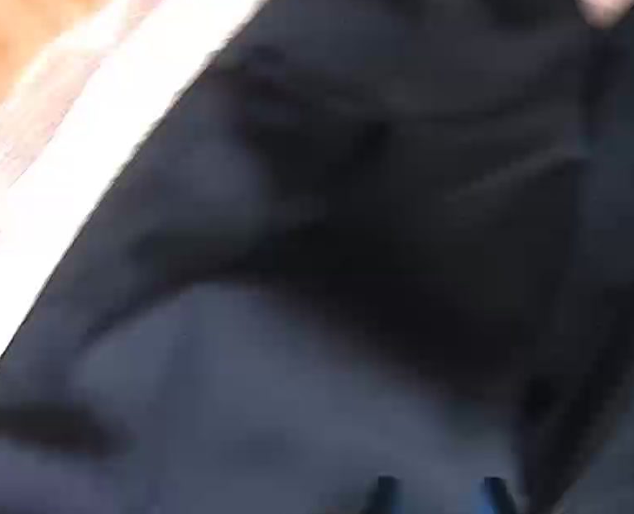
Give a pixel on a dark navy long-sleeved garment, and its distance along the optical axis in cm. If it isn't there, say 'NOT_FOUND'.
431,222, 25.2cm
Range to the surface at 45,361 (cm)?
30.9
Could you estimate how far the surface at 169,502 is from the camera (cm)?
23.6
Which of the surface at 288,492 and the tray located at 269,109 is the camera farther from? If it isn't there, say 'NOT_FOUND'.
NOT_FOUND
